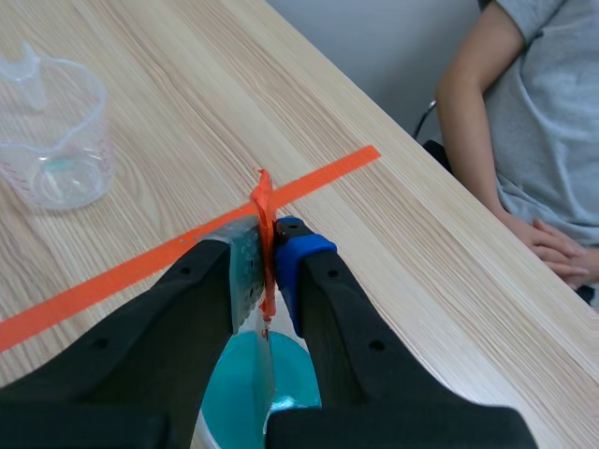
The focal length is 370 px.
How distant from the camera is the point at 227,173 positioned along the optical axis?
1.184ft

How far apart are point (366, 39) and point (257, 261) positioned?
2.763ft

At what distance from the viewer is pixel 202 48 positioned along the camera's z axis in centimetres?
45.7

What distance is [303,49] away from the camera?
0.510m

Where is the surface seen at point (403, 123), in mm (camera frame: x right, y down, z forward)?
(276, -277, 1016)

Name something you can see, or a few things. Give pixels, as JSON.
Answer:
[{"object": "empty clear measuring cup", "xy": [54, 130]}, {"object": "grey metal plate", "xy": [262, 378]}]

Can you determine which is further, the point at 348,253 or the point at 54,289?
the point at 348,253

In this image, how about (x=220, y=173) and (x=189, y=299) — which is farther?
(x=220, y=173)

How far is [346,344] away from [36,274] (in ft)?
0.942

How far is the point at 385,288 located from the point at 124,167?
264mm

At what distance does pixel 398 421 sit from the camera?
43 mm

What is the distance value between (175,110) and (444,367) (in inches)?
14.20

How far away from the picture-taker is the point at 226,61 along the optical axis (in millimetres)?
453

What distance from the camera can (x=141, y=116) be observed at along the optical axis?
1.223 ft

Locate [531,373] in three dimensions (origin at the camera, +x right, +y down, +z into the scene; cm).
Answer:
(20.3, 13.6, 32.5)

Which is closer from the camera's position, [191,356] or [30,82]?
[191,356]

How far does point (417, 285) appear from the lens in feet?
1.133

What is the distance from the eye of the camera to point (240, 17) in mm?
514
